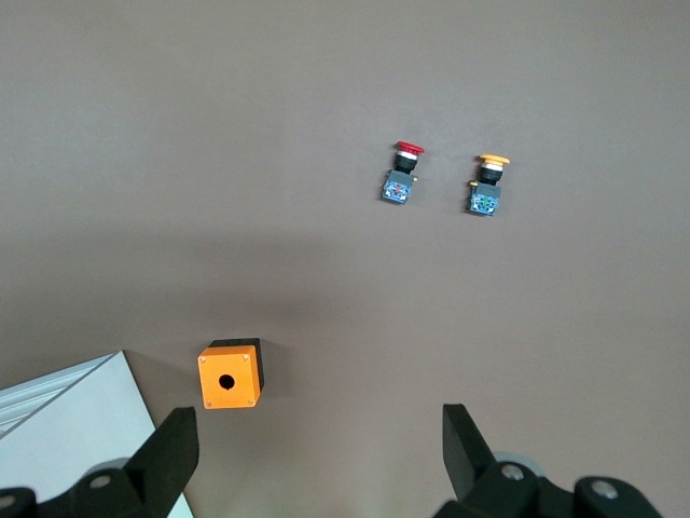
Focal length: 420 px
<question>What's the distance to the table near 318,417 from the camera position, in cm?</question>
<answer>That's 64.3 centimeters.</answer>
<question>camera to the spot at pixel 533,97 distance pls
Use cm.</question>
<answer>The camera is 55.3 centimeters from the spot at pixel 533,97.</answer>
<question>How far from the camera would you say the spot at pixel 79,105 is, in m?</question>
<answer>Looks like 0.569 meters.</answer>
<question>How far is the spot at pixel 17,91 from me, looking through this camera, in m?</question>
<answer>The depth is 0.567 meters.</answer>
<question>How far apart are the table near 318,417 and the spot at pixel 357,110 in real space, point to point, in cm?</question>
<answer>Estimated: 45.5 centimeters.</answer>
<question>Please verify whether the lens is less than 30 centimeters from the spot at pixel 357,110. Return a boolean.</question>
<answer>False</answer>
